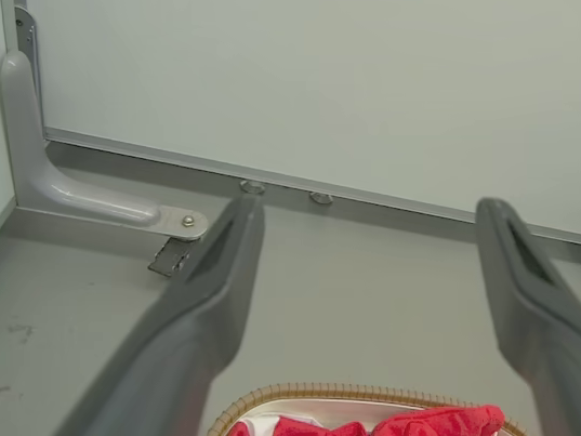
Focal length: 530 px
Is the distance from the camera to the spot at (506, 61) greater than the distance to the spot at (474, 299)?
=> No
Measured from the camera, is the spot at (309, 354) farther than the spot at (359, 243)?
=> No
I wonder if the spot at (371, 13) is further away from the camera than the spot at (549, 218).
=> No
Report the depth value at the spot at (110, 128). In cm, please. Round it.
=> 71
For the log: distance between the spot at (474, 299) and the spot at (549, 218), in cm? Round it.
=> 18
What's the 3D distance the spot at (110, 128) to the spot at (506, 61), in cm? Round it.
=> 52
